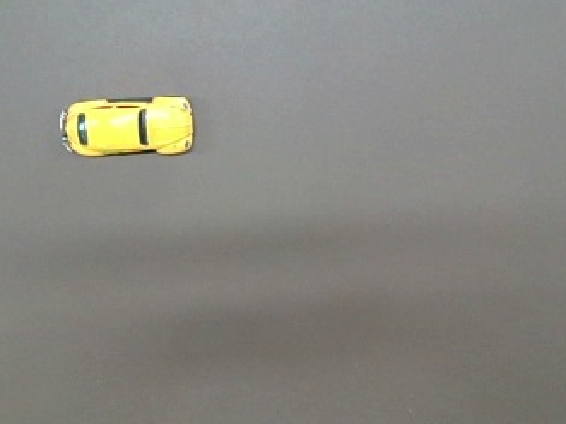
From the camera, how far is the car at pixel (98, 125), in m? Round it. Approximately 0.54 m.
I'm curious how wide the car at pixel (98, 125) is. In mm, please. Maybe 43 mm.
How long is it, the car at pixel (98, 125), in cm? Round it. Estimated 11 cm.
